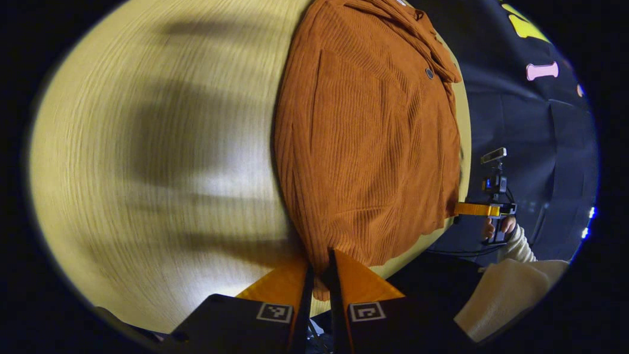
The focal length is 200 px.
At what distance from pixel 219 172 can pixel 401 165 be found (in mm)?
153

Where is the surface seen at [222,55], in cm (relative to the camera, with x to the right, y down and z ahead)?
(-5.3, -7.7, 7.7)

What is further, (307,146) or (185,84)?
(307,146)

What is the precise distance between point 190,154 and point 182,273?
0.081m

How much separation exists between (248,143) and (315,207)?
57 mm

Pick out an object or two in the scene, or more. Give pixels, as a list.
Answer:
- black cloth wall (526, 135)
- pale wood-grain table (149, 135)

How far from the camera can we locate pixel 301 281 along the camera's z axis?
0.294 ft

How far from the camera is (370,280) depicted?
0.284 feet

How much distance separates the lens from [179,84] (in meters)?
0.069

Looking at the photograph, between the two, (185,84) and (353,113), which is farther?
(353,113)

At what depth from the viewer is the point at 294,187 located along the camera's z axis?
0.111 m

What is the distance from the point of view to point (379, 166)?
0.160 m

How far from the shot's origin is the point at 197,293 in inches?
3.41

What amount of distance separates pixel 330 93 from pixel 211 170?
91mm

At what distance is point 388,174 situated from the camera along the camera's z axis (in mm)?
163

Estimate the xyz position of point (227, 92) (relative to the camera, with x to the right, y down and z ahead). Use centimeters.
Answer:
(-4.7, -5.1, 8.5)

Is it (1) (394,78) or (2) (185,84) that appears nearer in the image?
(2) (185,84)

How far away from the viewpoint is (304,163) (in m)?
0.110
